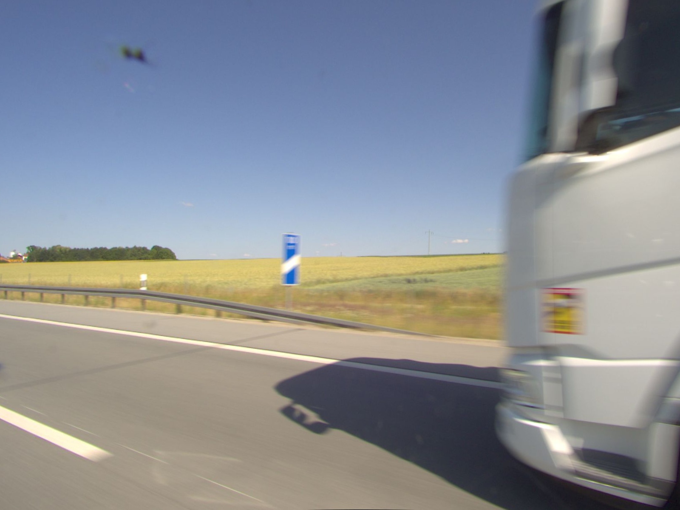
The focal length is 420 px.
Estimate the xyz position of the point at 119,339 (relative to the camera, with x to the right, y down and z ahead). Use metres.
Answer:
(-4.64, 1.72, 9.01)

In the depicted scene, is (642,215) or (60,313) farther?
(60,313)

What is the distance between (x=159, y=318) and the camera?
12.8 m

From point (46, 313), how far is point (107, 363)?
10.0 m

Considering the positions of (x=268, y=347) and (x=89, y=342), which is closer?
(x=268, y=347)

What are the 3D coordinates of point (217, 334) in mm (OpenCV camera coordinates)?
(-2758, 1735, 9539)

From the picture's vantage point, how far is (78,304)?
60.1ft

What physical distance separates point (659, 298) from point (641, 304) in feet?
0.35

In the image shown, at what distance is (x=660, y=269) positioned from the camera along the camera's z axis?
82.3 inches

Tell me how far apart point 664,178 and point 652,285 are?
21.0 inches

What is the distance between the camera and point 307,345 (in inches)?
320

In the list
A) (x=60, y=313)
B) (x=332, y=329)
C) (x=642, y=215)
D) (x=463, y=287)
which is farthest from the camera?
(x=463, y=287)

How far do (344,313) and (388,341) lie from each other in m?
4.67

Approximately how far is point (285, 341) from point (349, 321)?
3982 millimetres

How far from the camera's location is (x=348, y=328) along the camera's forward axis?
10175 mm

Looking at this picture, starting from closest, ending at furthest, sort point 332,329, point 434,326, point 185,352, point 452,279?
point 185,352 < point 332,329 < point 434,326 < point 452,279

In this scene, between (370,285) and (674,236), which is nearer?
(674,236)

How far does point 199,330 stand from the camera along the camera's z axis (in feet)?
33.6

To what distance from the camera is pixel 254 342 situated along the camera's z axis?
841 centimetres

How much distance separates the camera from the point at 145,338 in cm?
902

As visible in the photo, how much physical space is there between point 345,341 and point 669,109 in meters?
7.20

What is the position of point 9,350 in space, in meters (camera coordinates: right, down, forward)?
(-6.03, 1.69, 7.90)

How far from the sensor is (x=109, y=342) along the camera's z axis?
867 cm
